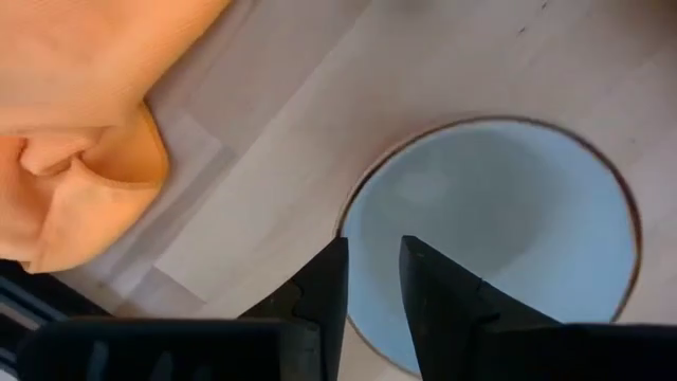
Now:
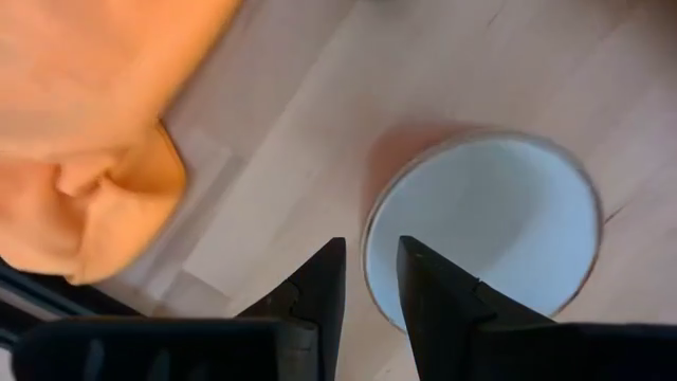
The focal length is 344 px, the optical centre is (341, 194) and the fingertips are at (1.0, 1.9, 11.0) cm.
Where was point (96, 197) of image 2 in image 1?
[65, 179]
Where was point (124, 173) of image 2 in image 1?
[99, 155]
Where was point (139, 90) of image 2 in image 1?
[124, 64]
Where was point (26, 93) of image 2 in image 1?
out of view
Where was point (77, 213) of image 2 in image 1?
[41, 195]
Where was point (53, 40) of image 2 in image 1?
out of view
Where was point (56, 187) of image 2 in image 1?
[20, 164]
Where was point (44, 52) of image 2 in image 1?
out of view
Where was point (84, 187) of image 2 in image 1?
[52, 167]
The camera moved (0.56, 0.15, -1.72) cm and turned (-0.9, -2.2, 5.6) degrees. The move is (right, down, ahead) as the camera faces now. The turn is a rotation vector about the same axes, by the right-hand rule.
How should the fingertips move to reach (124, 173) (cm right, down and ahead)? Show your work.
Same point in image 1: (99, 155)
Lens distortion: small
Without the rotation = (99, 155) rotated by (0.9, 2.2, -5.6) degrees = (115, 173)
Shift in x = 115 - 124 = -9 px, too small to triangulate
Depth ≈ 22.5 cm
Right of the camera ≈ -14.4 cm
Down from the camera ≈ -1.4 cm
From the fingertips = (right, down, depth) - fingertips = (-14.4, -1.4, 22.5) - (1.0, 1.9, 11.0) = (-15.4, -3.3, 11.5) cm
Between the fingers? no
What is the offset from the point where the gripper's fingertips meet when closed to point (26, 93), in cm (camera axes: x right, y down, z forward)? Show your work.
Same point in image 1: out of view, so can't triangulate
Depth ≈ 20.1 cm
Right of the camera ≈ -18.6 cm
Down from the camera ≈ -6.0 cm
From the fingertips = (right, down, depth) - fingertips = (-18.6, -6.0, 20.1) - (1.0, 1.9, 11.0) = (-19.6, -7.9, 9.1) cm
Between the fingers? no
